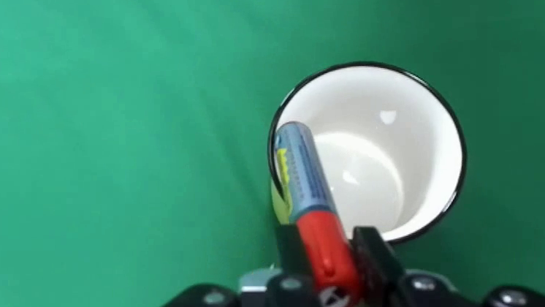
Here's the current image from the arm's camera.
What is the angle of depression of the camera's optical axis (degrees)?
About 71°.
